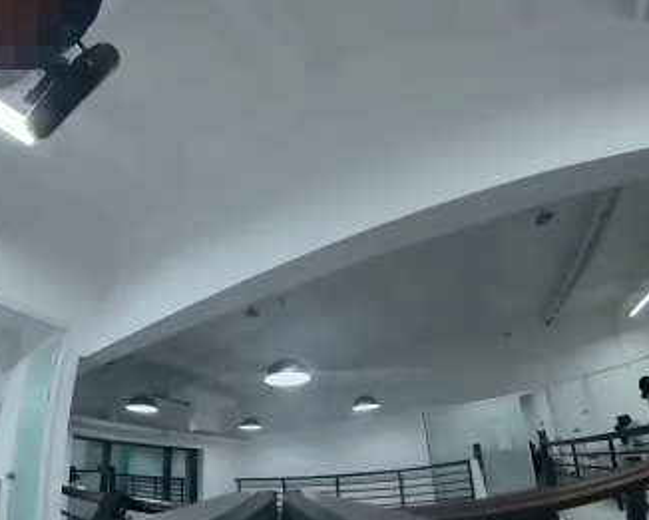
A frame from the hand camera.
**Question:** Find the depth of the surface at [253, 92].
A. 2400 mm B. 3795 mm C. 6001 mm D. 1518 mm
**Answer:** A

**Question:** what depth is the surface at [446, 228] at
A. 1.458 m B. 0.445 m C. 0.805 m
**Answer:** A

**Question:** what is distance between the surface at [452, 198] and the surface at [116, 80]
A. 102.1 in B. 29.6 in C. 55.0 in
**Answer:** A

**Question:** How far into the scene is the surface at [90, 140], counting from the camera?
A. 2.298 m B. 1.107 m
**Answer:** A

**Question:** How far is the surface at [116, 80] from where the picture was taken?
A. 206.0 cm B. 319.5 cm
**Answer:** A

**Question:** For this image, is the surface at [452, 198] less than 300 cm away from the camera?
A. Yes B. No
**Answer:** A

